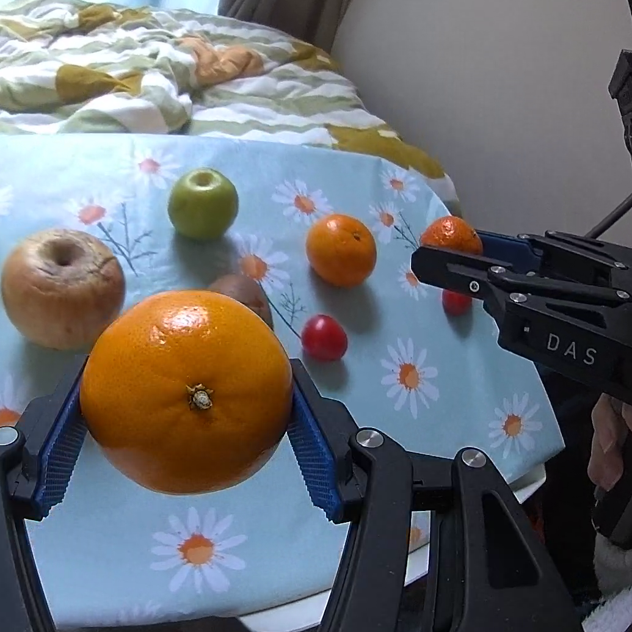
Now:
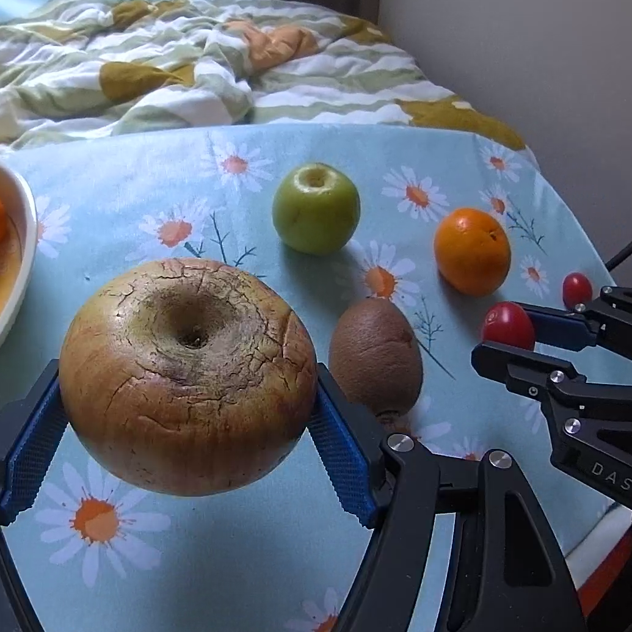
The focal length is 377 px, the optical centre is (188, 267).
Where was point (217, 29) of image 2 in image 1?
[170, 43]
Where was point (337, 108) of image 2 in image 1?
[267, 128]
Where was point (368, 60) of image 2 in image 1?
[309, 85]
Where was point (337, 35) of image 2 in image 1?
[285, 59]
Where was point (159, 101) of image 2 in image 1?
[103, 106]
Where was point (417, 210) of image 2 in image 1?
[301, 215]
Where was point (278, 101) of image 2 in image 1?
[214, 116]
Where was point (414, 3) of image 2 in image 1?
[368, 36]
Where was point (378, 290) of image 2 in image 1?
[251, 273]
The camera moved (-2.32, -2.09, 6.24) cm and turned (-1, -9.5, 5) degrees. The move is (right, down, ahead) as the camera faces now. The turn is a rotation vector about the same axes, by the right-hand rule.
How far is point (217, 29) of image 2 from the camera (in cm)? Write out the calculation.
In image 1: (170, 43)
Lens distortion: too large to triangulate
Depth: about 69.0 cm
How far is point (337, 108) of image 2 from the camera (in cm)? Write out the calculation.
In image 1: (267, 128)
Lens distortion: too large to triangulate
Depth: about 59.7 cm
